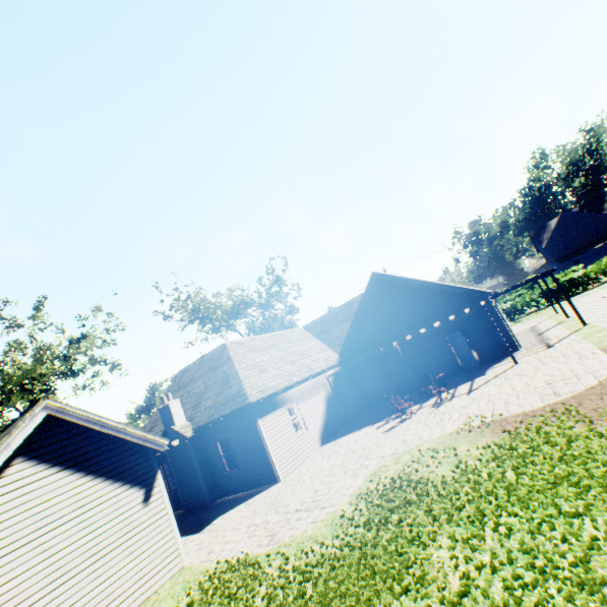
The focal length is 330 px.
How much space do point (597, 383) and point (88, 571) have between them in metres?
14.0

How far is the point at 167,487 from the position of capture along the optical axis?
18.0 m

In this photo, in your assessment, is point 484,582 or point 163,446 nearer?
point 484,582

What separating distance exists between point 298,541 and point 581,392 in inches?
331

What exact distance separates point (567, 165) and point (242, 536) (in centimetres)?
9589

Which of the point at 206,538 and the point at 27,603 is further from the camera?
the point at 206,538

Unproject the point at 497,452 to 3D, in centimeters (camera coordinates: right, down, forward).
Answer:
(458, 354, 773)

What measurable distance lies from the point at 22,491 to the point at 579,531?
11.0 metres

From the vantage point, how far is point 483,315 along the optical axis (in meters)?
18.5

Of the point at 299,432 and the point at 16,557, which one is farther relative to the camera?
the point at 299,432

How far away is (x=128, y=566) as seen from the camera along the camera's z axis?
28.6 ft

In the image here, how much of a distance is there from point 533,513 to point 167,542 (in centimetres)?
952

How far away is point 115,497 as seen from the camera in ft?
30.1

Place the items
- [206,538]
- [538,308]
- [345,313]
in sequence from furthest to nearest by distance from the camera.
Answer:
[538,308], [345,313], [206,538]

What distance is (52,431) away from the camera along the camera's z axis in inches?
345

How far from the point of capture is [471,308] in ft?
61.8

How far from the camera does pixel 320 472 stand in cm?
1260

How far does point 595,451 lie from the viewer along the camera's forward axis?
236 inches

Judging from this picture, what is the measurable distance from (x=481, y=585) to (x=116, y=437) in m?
9.67

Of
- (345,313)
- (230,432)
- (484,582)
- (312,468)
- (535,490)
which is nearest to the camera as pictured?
(484,582)

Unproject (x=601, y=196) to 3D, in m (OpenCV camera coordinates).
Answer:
(55.43, -19.76, 59.84)

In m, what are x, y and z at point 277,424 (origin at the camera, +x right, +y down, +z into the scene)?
(-1.23, 5.65, 15.26)

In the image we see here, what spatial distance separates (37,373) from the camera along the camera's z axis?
22.6 meters
